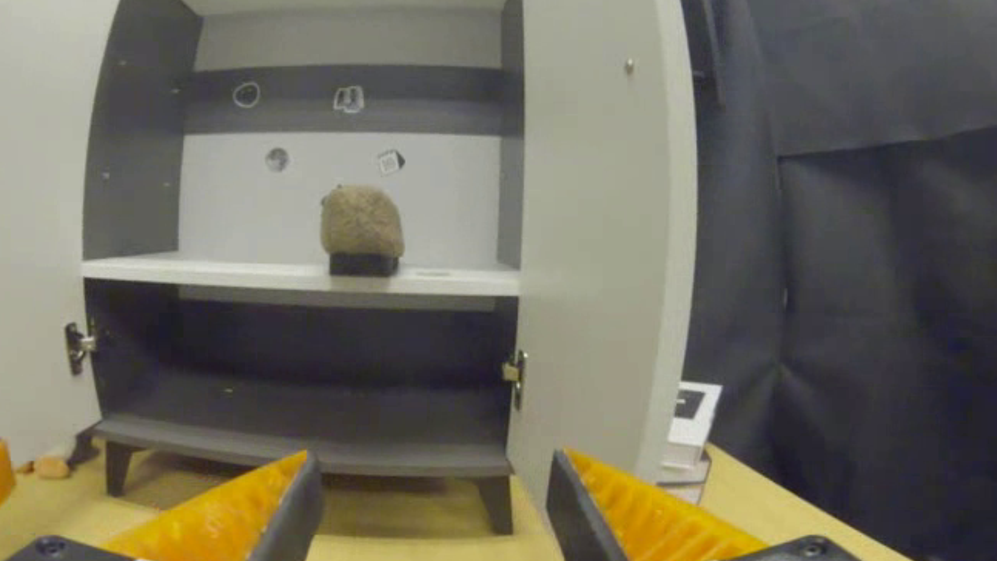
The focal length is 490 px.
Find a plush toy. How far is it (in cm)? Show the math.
Position in the image: (358, 210)
Edge pixels: (321, 230), (401, 230)
Size in pixels = 401 − 321 = 80 px
True size ≈ 6.9 cm
Depth = focal length × true size ÷ size in pixels = 490 × 6.9 ÷ 80 = 42.3 cm
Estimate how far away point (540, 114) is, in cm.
38.6
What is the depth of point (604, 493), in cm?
11.4
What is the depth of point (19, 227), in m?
0.330
